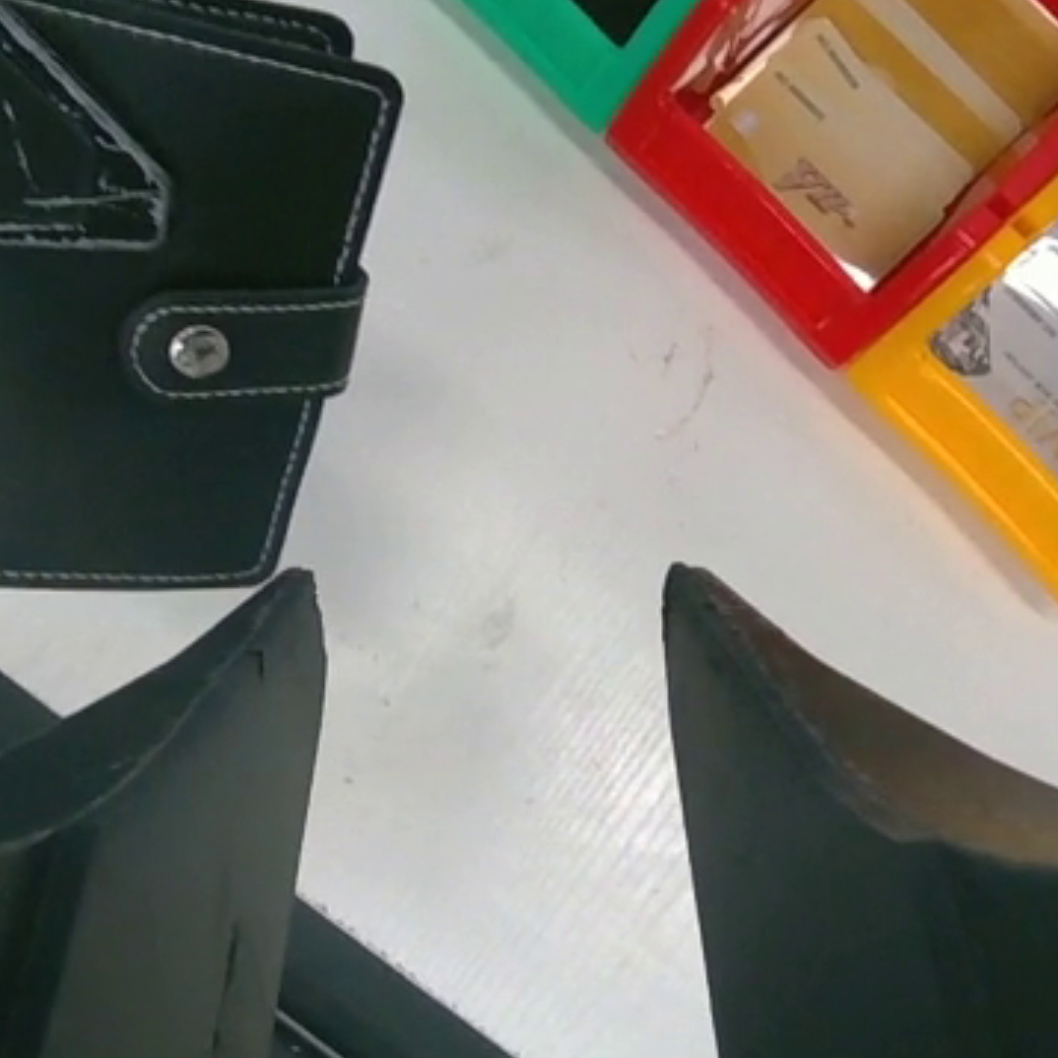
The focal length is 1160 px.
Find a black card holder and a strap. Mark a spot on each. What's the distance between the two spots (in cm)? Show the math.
Black card holder: at (81, 418), depth ≈ 19.8 cm
Strap: at (193, 344), depth ≈ 19.5 cm
Offset across the image ≈ 2.4 cm
Depth offset = 19.8 − 19.5 = 0.3 cm
Total distance = √(offset across the image² + depth offset²) = √(2.4² + 0.3²) = 2.4 cm
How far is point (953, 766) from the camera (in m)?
0.084
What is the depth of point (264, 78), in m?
0.181
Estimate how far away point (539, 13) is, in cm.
41.4
